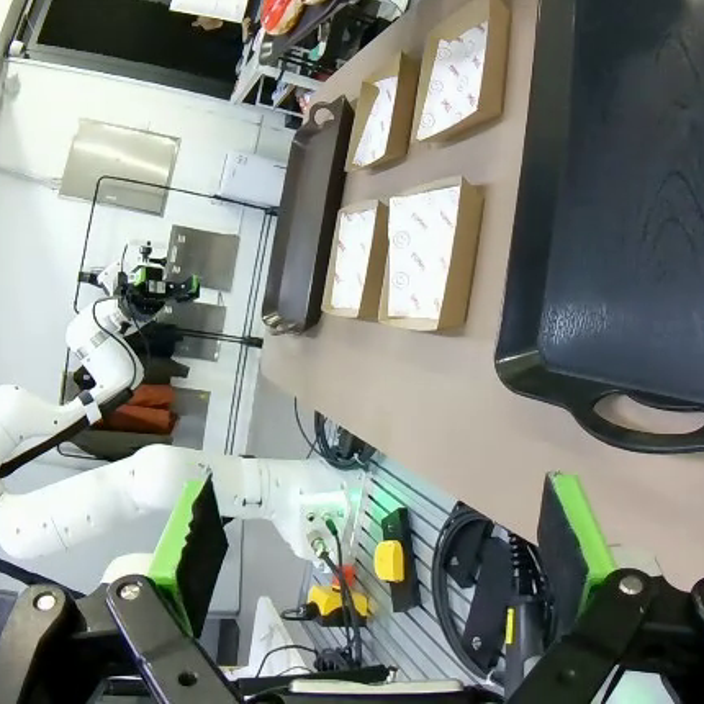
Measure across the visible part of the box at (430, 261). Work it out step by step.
Physical size ≈ 14.9 cm
Opposite edges: (424, 329), (438, 182)
Size in pixels = √((438 - 424)² + (329 - 182)²) = 148 px
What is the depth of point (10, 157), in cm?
337.5
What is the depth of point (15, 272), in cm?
347.5
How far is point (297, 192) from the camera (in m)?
1.097
